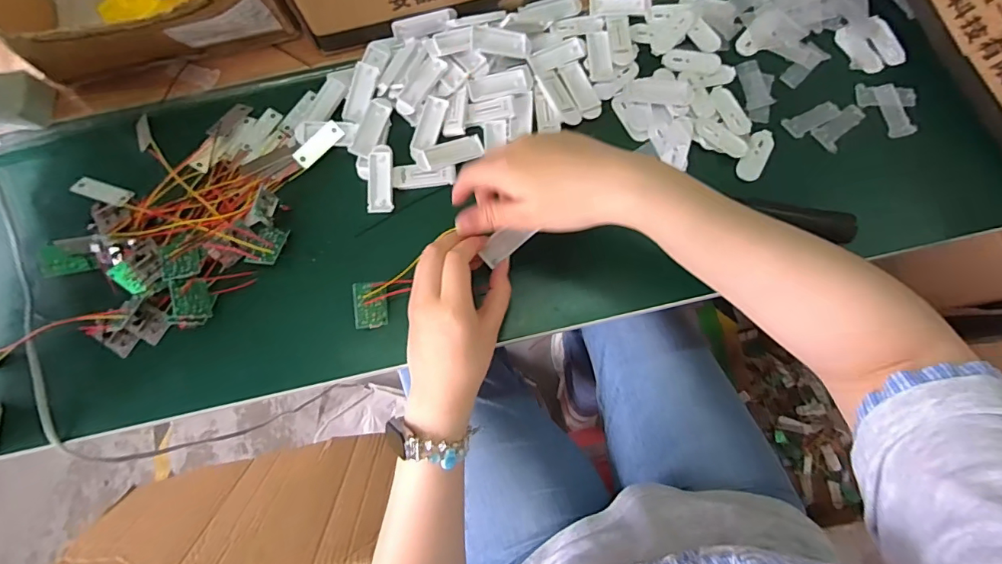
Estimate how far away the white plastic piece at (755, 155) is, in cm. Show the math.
Opposite edges: (768, 130), (743, 180)
Physical size ≈ 4.8 cm
Size in the image = √((768 − 743)² + (180 − 130)²) = 56 px
Focal length ≈ 480 px
Depth = focal length × physical size ÷ size in the image = 480 × 4.8 ÷ 56 = 41.1 cm
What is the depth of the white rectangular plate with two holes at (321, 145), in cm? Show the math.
Opposite edges: (297, 163), (338, 125)
Physical size ≈ 4.9 cm
Size in the image = √((338 − 297)² + (163 − 125)²) = 56 px
Depth = focal length × physical size ÷ size in the image = 480 × 4.9 ÷ 56 = 42.0 cm
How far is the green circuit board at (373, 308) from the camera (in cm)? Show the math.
Opposite edges: (370, 282), (370, 329)
Physical size ≈ 3.8 cm
Size in the image = 329 − 282 = 47 px
Depth = focal length × physical size ÷ size in the image = 480 × 3.8 ÷ 47 = 38.8 cm
